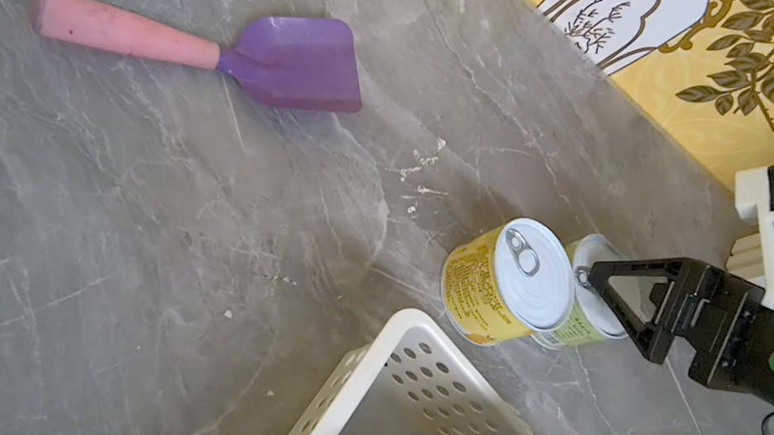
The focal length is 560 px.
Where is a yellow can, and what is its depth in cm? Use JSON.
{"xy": [508, 274], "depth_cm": 37.5}
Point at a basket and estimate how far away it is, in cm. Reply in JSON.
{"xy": [403, 385], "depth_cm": 35.2}
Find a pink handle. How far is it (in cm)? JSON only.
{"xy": [70, 17], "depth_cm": 30.2}
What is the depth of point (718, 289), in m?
0.35
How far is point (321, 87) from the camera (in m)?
0.40
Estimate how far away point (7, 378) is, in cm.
26.6
